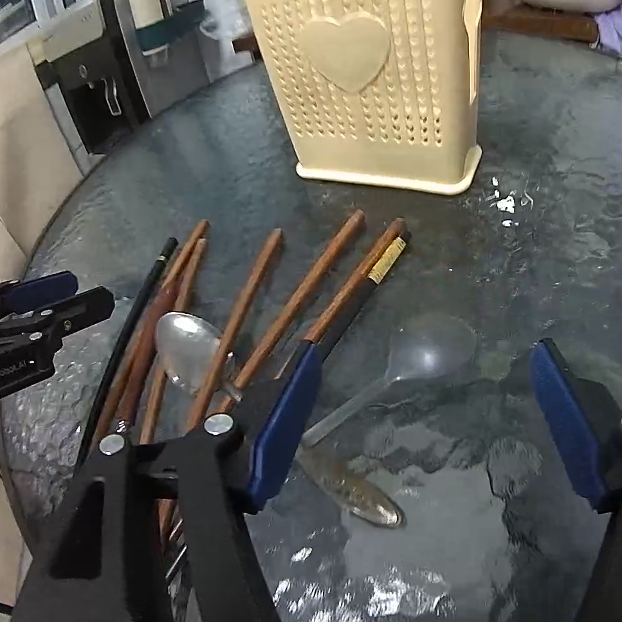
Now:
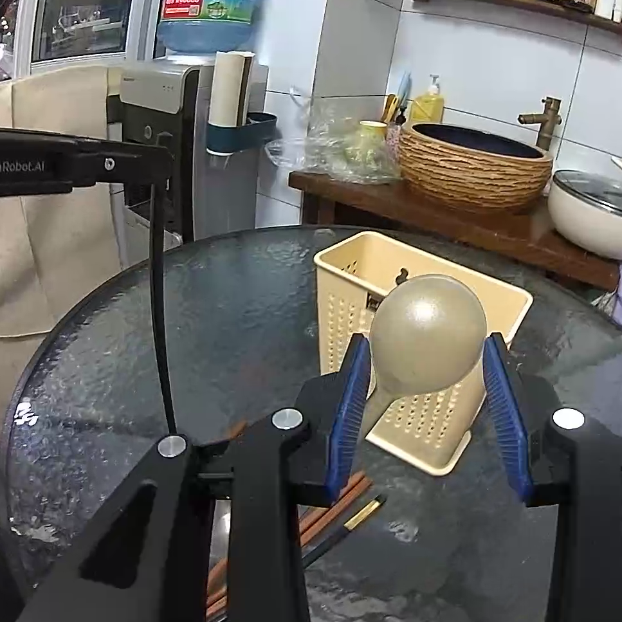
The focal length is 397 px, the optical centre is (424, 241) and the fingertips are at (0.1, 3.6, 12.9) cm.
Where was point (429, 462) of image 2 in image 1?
[441, 179]
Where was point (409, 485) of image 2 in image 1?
[427, 216]
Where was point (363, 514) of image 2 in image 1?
[388, 259]
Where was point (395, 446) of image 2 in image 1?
[400, 177]
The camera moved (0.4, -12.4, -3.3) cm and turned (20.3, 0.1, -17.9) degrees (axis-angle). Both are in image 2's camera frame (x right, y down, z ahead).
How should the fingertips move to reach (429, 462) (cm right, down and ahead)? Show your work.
Match in image 1: (441, 179)
Lens distortion: too large to triangulate
Depth ~ 28.6 cm
Right of the camera ~ 0.4 cm
Down from the camera ~ 18.0 cm
From the fingertips = (right, down, depth) - fingertips = (0.4, 18.0, 28.6) - (0.1, 3.6, 12.9) = (0.3, 14.4, 15.7) cm
Would closing now pinch that exact spot? no
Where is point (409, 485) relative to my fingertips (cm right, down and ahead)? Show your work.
Match in image 1: (427, 216)
Lens distortion: too large to triangulate
Depth ~ 27.3 cm
Right of the camera ~ -1.2 cm
Down from the camera ~ 19.6 cm
From the fingertips = (right, down, depth) - fingertips = (-1.2, 19.6, 27.3) - (0.1, 3.6, 12.9) = (-1.3, 16.0, 14.4) cm
Would closing now pinch that exact spot? no
